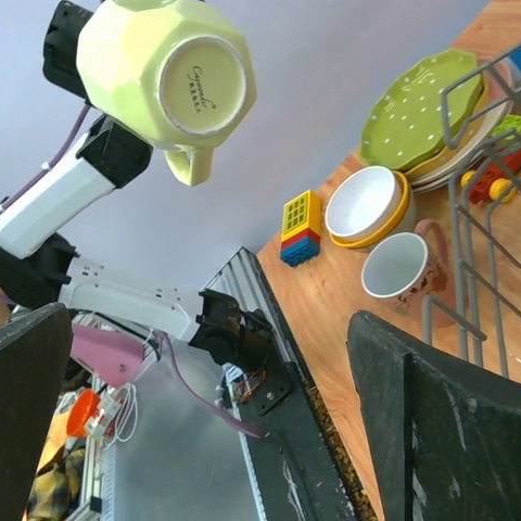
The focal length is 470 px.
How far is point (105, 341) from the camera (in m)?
1.071
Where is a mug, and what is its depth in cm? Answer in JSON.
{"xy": [165, 67], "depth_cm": 21.2}
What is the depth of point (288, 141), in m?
0.896
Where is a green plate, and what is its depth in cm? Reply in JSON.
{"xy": [402, 132], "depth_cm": 67.1}
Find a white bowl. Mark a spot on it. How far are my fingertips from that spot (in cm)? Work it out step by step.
Where the fingertips would meet: at (207, 314), depth ≈ 14.9 cm
White bowl: at (364, 201), depth ≈ 62.4 cm
Ahead = object depth - fingertip depth = 62.4 - 14.9 = 47.5 cm
Right of the fingertips ≈ 19.0 cm
Down from the fingertips ≈ -9.4 cm
Total distance = sqrt(ahead^2 + right^2 + down^2) = sqrt(47.5^2 + 19.0^2 + (-9.4)^2) = 52.0 cm
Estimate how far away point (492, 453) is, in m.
0.066
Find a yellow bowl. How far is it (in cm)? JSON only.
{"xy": [395, 217], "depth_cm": 57.8}
